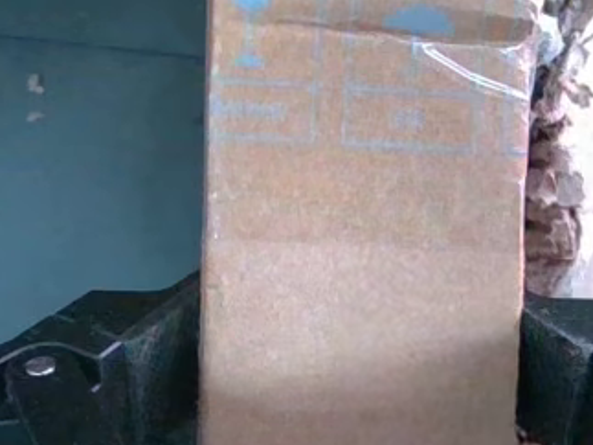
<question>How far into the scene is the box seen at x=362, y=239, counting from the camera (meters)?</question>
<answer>Roughly 0.125 m.</answer>
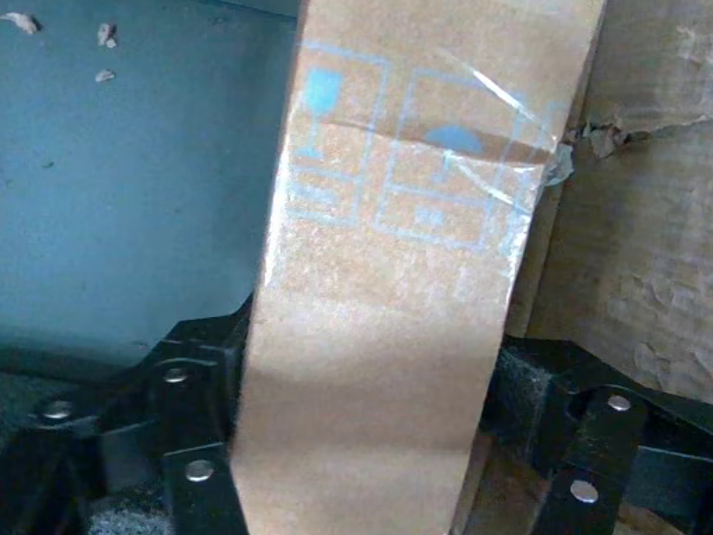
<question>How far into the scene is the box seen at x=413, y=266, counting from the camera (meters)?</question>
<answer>Roughly 0.123 m.</answer>
